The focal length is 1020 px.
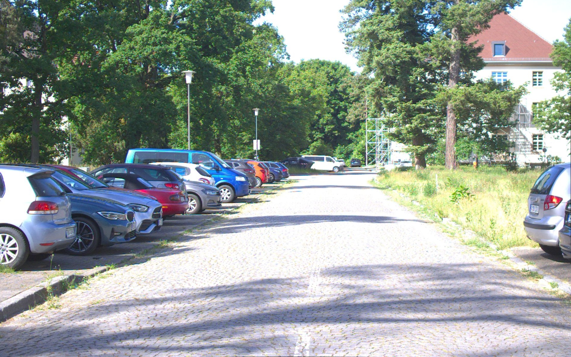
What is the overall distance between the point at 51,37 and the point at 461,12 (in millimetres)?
30765

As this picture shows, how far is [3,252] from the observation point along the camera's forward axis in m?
14.0

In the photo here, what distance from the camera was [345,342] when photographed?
8555mm

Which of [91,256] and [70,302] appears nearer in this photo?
[70,302]

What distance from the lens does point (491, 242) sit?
736 inches

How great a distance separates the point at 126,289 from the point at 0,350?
3865mm

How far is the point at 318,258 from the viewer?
15.8 metres

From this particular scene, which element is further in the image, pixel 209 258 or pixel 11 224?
pixel 209 258

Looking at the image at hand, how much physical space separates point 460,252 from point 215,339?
898 cm

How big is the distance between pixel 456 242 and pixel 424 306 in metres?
8.96

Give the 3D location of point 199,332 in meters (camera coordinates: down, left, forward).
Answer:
(1.42, 0.76, 9.24)

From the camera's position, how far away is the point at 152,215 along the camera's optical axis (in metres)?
19.5

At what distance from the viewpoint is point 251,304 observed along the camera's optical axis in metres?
10.9

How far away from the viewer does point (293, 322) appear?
9.67m

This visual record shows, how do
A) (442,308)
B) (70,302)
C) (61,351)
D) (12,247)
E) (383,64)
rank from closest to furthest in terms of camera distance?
1. (61,351)
2. (442,308)
3. (70,302)
4. (12,247)
5. (383,64)

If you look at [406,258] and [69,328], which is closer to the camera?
[69,328]

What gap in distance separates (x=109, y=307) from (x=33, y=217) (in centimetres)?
350

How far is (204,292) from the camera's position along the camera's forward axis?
39.6 feet

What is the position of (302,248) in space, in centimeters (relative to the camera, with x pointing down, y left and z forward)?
(127, -32, 1773)

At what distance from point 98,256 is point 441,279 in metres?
6.23

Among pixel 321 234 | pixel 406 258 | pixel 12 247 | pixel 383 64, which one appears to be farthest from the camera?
pixel 383 64

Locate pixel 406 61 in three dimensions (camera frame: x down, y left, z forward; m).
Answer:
(-8.41, -9.17, 76.12)

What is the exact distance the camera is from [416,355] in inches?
320
